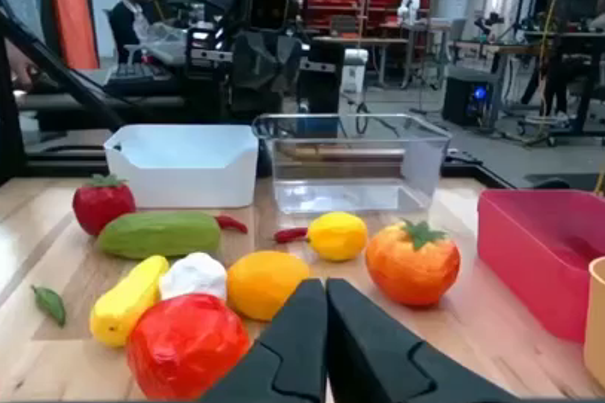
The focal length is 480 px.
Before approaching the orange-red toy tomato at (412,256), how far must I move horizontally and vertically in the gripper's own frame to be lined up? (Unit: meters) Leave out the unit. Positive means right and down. (0.100, 0.113)
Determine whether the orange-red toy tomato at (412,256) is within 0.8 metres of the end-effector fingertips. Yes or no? yes
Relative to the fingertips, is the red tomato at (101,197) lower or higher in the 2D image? higher
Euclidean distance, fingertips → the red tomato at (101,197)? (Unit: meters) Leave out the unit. 0.448
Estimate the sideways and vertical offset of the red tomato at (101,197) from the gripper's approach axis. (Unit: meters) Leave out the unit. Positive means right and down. (-0.199, 0.099)
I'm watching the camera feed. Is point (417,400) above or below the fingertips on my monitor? below
